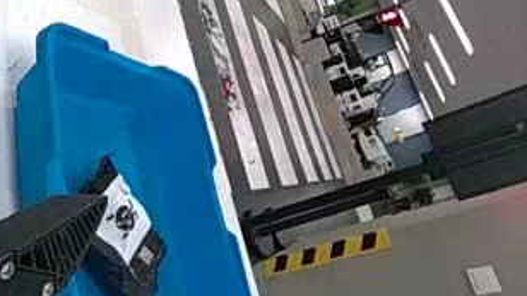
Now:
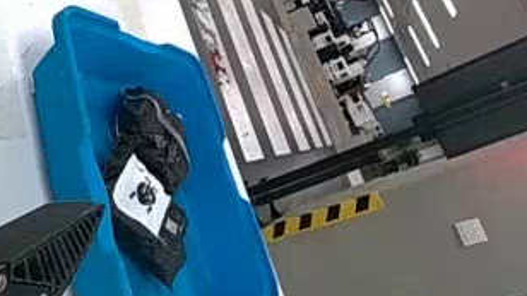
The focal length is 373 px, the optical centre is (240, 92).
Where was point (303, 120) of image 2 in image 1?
[313, 151]
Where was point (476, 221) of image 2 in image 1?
[489, 269]
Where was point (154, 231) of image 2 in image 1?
[126, 259]
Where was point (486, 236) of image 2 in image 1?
[500, 287]
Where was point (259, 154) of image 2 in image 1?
[264, 183]
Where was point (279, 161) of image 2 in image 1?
[285, 192]
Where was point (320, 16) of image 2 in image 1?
[335, 47]
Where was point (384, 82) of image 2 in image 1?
[397, 117]
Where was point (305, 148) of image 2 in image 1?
[313, 179]
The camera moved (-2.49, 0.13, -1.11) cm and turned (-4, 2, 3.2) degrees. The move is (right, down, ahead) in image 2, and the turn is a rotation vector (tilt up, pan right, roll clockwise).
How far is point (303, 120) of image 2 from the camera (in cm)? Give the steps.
Same point in image 1: (313, 151)
Lens distortion: small
With the camera's turn undone = (313, 151) rotated by (4, -2, -3.2) degrees = (301, 121)
Parallax in x = 301 - 303 = -2 px, too small to triangulate
Depth by eye ≈ 516.0 cm
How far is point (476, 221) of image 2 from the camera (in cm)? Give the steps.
Same point in image 1: (489, 269)
Lens distortion: small
With the camera's turn undone = (489, 269) rotated by (4, -2, -3.2) degrees = (472, 222)
Parallax in x = 472 - 476 = -4 px, too small to triangulate
Depth by eye ≈ 201.8 cm
